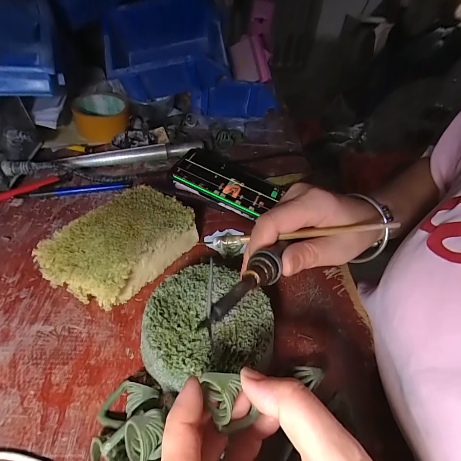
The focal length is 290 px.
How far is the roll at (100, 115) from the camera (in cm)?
48.1
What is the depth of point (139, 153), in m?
0.424
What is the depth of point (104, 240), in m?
0.279
